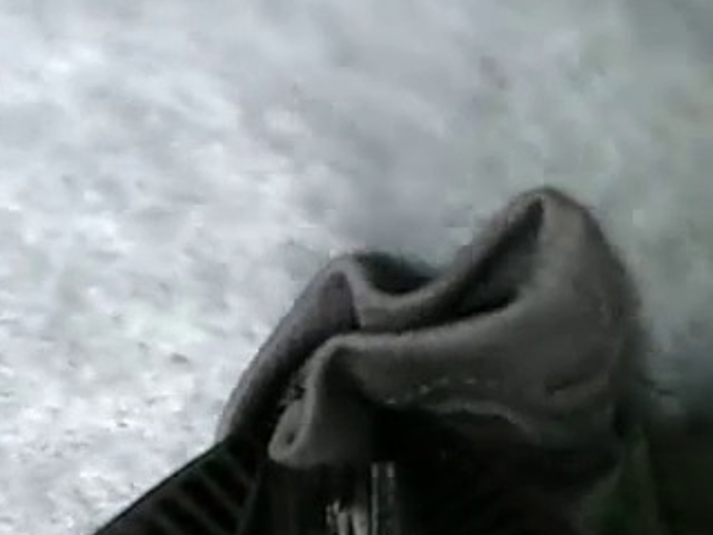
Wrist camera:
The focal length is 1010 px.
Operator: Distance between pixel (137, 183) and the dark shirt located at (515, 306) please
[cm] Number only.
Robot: 4.3
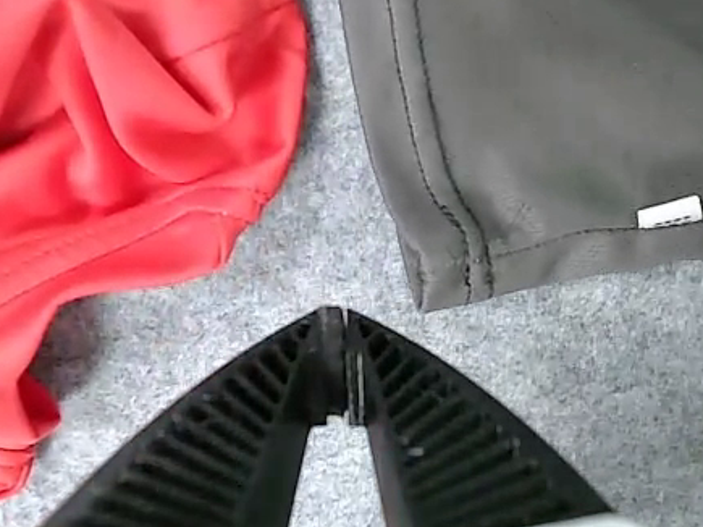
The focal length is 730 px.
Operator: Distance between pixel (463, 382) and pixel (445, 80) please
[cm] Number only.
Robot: 11.4
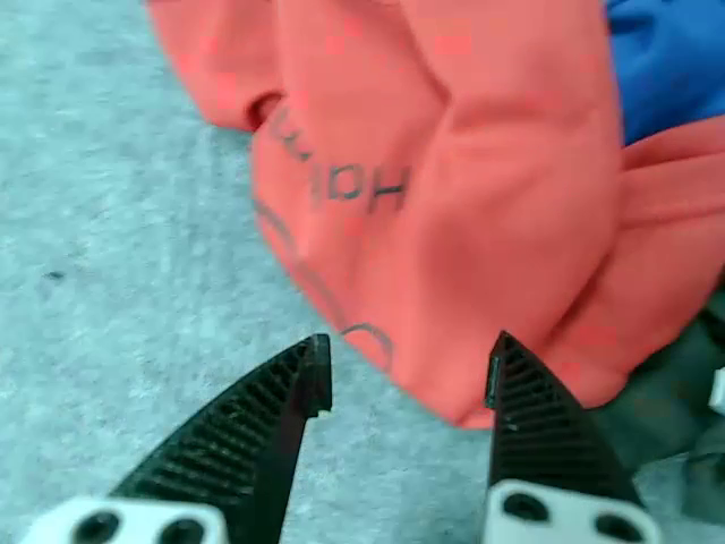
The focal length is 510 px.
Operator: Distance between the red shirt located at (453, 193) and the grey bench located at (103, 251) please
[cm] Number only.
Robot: 16.4
